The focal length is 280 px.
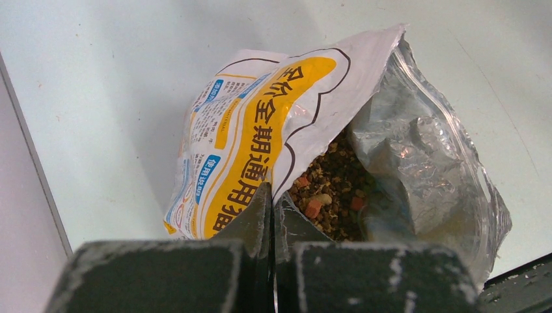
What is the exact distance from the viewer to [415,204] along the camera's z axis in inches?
9.45

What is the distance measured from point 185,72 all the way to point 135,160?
155 mm

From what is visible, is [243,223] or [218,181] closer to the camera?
[243,223]

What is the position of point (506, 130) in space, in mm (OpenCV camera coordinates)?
(335, -40, 406)

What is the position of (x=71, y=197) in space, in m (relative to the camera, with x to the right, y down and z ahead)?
(-0.319, 0.062, 0.427)

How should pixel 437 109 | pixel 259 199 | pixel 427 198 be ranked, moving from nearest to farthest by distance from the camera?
1. pixel 259 199
2. pixel 437 109
3. pixel 427 198

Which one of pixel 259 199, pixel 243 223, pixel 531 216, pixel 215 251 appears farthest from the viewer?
pixel 531 216

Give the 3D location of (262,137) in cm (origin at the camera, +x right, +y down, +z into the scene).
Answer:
(-1.0, -1.1, 16.7)

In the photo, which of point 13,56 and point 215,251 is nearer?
point 215,251

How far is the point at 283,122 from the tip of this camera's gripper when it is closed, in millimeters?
39

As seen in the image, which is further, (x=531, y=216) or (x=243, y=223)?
(x=531, y=216)

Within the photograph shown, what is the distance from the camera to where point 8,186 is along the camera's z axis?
1.340ft

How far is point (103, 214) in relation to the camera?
0.423 meters

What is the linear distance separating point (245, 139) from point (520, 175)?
0.434 meters

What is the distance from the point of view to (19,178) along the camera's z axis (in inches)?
16.61

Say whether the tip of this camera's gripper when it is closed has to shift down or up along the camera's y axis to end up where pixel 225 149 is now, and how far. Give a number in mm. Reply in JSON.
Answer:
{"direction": "up", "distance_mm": 23}

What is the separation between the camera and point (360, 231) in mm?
374

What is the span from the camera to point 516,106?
0.408 meters

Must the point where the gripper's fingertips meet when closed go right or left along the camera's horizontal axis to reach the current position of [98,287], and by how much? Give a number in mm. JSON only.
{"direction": "left", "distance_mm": 18}

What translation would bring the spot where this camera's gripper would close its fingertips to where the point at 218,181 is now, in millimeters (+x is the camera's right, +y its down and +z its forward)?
(-37, -1, 37)

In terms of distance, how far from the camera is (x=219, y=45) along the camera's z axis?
1.429 feet

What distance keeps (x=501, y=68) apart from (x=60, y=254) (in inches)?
28.88

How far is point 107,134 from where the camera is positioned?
0.432 m

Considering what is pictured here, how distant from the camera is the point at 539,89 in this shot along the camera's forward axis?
40.9 cm

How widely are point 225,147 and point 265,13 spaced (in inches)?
12.91

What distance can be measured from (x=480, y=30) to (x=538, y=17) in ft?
0.283

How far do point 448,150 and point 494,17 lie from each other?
13.66 inches
